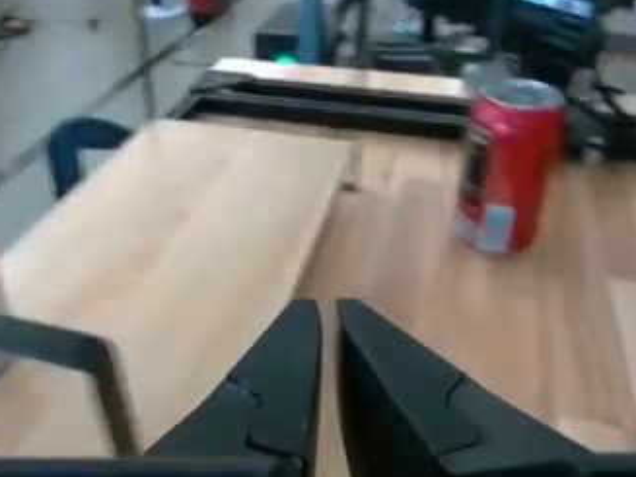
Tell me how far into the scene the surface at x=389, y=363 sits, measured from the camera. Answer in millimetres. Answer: Roughly 80 millimetres.
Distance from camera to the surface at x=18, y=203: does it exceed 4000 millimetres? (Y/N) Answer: N
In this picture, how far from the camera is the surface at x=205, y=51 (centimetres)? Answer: It's roughly 339.5 centimetres from the lens.
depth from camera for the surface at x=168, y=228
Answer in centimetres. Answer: Looks like 43.8 centimetres.
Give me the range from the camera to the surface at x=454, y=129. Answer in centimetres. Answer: 66.6 centimetres or so.
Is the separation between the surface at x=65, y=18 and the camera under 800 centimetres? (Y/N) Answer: Y
